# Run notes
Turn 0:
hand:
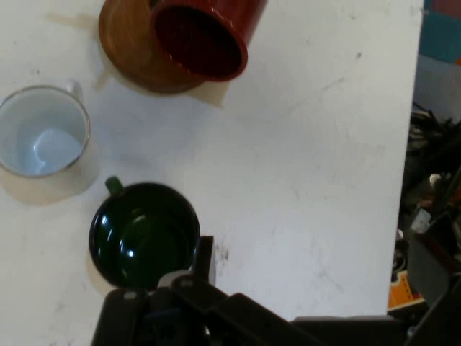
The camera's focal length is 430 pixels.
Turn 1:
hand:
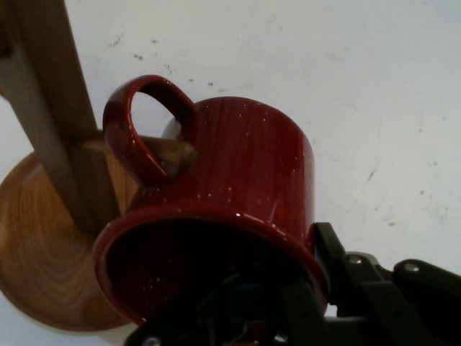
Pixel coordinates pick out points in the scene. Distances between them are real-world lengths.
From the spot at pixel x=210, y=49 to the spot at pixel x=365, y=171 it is 0.190 metres.
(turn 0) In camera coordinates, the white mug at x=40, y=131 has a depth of 0.459 metres.
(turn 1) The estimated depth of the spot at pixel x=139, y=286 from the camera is 0.189 metres.
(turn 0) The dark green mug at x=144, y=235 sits 0.444 metres from the camera.
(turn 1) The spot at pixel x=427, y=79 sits 0.440 metres from the camera.
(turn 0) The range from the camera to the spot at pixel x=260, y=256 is 0.451 metres.
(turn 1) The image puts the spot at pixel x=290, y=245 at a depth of 0.139 metres.
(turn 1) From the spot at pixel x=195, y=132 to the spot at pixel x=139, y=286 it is 0.071 metres.
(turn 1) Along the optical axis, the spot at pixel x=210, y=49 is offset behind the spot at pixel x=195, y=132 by 0.253 metres.
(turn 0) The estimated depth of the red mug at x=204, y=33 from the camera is 0.465 metres.
